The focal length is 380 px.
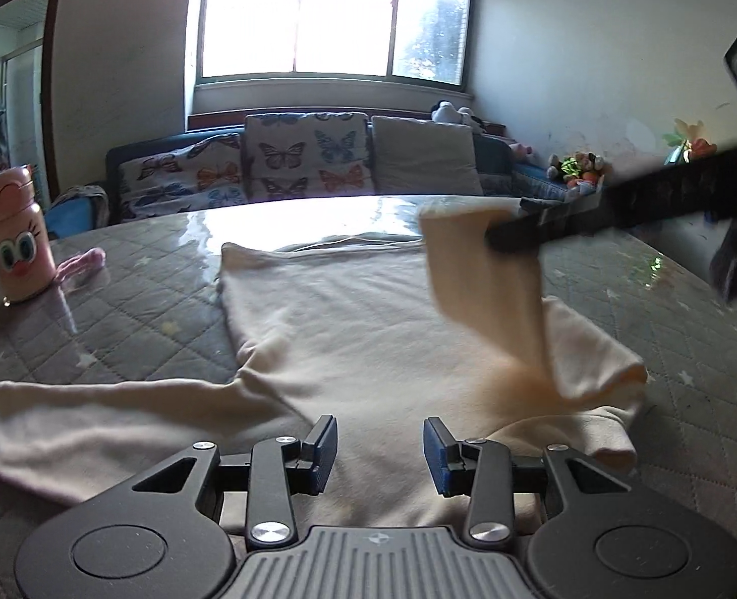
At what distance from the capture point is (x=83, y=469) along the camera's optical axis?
146mm

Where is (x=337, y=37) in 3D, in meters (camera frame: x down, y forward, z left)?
(-1.949, 2.268, 0.246)

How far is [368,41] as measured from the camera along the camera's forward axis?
7.709ft

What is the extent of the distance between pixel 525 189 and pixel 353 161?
3.393 feet

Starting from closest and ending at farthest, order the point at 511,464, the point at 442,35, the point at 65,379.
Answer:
1. the point at 511,464
2. the point at 65,379
3. the point at 442,35

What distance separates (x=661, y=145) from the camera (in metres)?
1.287

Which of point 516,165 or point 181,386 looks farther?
point 516,165

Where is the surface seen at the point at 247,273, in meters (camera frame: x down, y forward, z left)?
(-0.027, 0.353, 0.117)

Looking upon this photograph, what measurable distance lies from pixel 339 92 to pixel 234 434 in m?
2.663

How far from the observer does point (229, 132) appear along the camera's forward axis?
1.605 m

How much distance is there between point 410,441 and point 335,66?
285.1 cm

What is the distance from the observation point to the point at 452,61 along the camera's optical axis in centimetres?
259.1

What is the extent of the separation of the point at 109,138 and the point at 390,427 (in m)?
2.079

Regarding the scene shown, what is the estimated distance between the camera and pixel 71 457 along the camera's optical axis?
0.150 metres

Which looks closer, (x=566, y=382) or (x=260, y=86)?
(x=566, y=382)

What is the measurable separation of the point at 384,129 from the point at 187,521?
6.517 ft

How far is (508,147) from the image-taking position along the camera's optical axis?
2.119 meters

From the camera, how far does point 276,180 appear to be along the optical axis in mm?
1665

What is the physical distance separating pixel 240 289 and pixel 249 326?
0.063 meters

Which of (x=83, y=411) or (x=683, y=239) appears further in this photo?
(x=683, y=239)

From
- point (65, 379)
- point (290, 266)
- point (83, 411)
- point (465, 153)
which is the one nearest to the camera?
point (83, 411)

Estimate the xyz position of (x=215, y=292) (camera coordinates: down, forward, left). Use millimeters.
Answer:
(-8, 327, 142)

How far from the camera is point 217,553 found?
49mm
